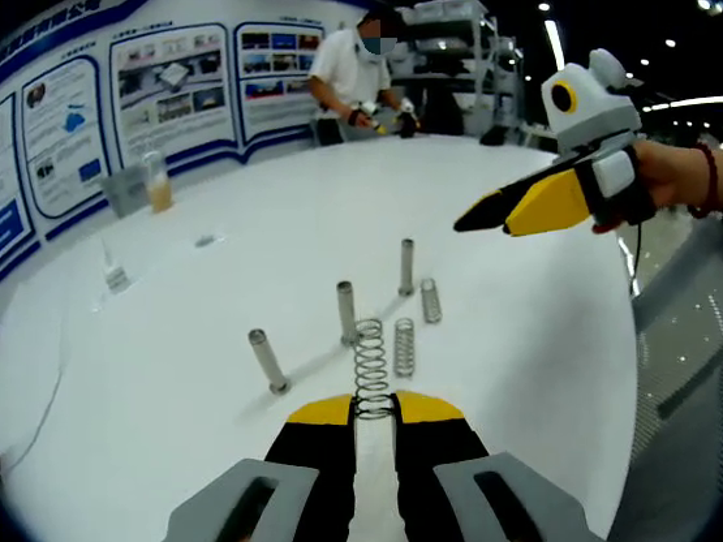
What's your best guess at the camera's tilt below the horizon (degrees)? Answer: about 33°
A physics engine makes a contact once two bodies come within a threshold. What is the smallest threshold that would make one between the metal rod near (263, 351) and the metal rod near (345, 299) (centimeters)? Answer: about 5.8 centimeters
